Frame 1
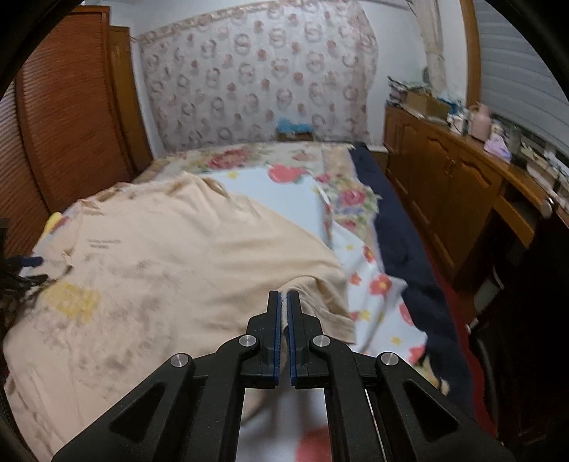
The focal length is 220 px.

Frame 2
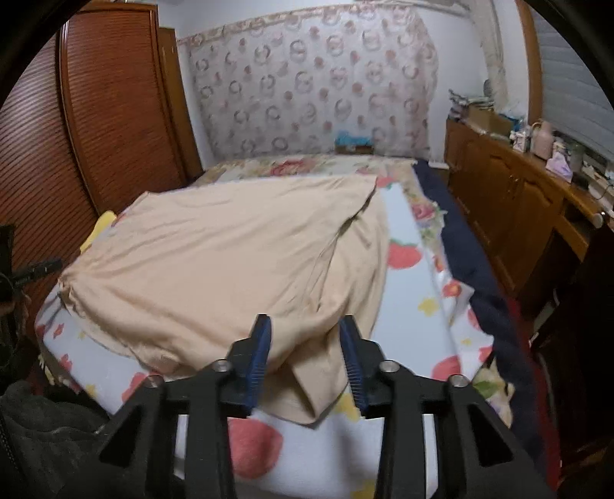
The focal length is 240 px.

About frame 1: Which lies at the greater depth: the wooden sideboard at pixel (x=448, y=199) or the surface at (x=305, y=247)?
Of the wooden sideboard at pixel (x=448, y=199) and the surface at (x=305, y=247), the one with the larger depth is the wooden sideboard at pixel (x=448, y=199).

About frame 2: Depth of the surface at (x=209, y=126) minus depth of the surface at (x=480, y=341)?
Along the optical axis, the surface at (x=209, y=126) is offset behind the surface at (x=480, y=341) by 156 cm.

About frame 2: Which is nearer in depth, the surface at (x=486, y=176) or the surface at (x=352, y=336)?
Measured from the camera, the closer of the surface at (x=486, y=176) and the surface at (x=352, y=336) is the surface at (x=352, y=336).

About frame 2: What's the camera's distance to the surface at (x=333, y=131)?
The surface at (x=333, y=131) is at a depth of 187 cm.

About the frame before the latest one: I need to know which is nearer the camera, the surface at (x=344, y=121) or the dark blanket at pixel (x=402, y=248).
In the depth comparison of the surface at (x=344, y=121) and the dark blanket at pixel (x=402, y=248), the closer one is the dark blanket at pixel (x=402, y=248).

